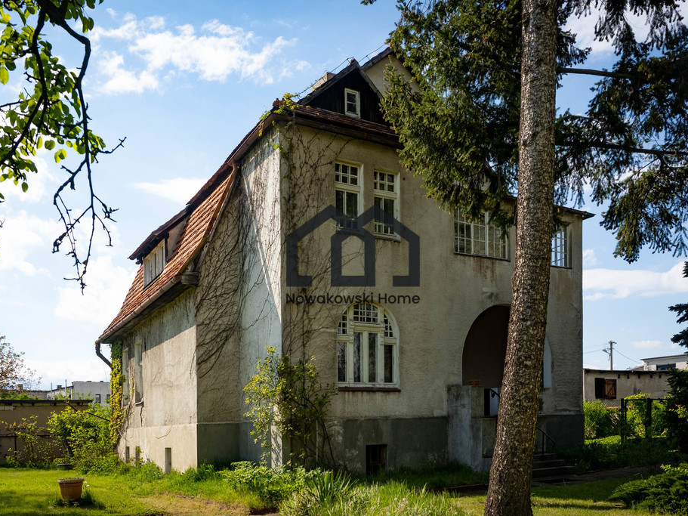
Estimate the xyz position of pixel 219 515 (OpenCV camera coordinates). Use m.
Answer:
(-1.96, 4.05, 10.00)

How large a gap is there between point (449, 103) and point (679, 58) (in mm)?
3958

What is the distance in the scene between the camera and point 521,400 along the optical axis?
842 cm

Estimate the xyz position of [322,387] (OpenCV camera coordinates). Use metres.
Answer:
(-0.42, 2.57, 12.55)

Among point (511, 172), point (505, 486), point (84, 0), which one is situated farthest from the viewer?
point (511, 172)

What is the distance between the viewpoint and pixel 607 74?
11107 mm

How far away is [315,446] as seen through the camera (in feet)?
40.2

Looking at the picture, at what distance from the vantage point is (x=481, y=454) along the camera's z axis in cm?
1336

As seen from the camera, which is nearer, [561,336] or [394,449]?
[394,449]

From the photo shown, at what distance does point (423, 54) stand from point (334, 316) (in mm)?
5476

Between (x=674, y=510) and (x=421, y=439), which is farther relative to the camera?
(x=421, y=439)

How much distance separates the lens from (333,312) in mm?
13004

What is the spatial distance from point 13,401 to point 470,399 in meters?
17.0

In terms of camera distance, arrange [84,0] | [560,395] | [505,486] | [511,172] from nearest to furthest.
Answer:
[84,0] < [505,486] < [511,172] < [560,395]

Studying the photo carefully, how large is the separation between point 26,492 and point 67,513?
131 inches

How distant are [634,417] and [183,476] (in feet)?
52.8

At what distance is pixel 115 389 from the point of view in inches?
830

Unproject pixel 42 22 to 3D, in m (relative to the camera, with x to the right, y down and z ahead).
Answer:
(-2.22, -1.73, 4.69)

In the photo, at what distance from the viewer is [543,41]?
9.25 m

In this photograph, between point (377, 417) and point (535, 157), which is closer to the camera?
point (535, 157)

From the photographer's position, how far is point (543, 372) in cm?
1714

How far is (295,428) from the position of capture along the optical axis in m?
12.0

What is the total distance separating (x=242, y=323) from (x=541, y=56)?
27.4ft
